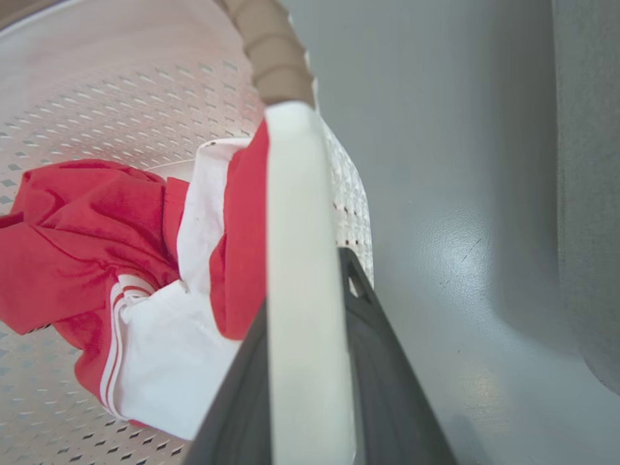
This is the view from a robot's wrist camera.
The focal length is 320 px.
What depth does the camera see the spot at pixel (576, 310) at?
~17.7 cm
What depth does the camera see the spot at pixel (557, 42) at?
~18.5 cm
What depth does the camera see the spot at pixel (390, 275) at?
~20.8 cm
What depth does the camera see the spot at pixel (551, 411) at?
~17.3 cm
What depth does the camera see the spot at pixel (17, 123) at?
~16.4 cm
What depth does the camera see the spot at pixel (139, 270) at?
~17.1 cm
